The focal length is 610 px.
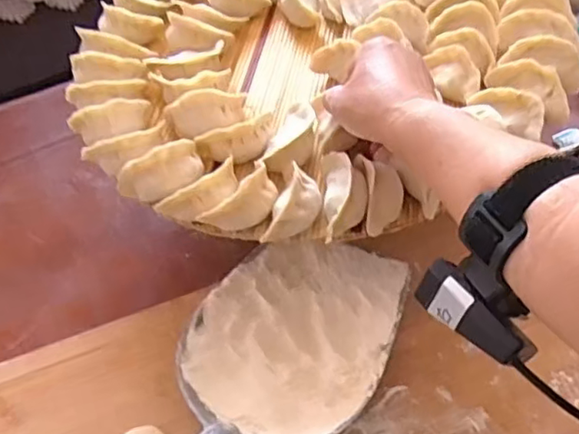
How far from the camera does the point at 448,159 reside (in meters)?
0.33

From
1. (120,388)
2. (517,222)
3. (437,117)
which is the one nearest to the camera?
(517,222)

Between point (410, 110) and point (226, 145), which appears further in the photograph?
point (226, 145)

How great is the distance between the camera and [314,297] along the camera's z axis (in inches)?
19.90

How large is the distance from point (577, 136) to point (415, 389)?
315 mm

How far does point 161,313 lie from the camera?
1.760 ft

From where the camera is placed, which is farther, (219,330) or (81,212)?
(81,212)

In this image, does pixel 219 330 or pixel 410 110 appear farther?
pixel 219 330

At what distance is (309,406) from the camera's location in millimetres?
443

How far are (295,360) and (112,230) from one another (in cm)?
26.0

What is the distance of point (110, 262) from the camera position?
609 mm

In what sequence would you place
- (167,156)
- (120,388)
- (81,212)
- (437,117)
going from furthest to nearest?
(81,212), (120,388), (167,156), (437,117)

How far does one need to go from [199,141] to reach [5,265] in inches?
10.67

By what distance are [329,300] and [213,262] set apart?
136 mm

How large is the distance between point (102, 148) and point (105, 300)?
0.17m

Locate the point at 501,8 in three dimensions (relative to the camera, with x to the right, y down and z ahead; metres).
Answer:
(0.190, -0.186, 0.545)

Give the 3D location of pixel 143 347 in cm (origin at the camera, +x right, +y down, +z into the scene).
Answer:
(-12.0, 11.0, 52.4)

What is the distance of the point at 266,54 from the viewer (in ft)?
1.91

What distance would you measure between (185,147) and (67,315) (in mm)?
214

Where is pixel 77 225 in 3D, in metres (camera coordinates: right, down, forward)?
(-0.210, 0.010, 0.650)

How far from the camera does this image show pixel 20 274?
0.62m

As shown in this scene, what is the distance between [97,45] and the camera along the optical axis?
0.55 metres

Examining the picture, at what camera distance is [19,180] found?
705 millimetres
